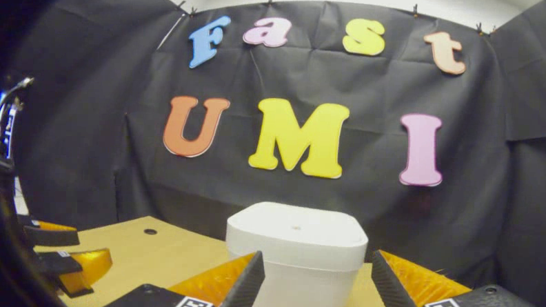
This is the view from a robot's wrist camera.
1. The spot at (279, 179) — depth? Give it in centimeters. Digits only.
80.4
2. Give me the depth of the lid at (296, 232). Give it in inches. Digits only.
11.2
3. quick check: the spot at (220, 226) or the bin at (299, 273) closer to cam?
bin at (299, 273)
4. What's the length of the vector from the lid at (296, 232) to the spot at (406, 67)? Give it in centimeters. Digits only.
84.4
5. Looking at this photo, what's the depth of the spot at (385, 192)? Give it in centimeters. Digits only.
67.5
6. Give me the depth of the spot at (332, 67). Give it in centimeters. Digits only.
80.8
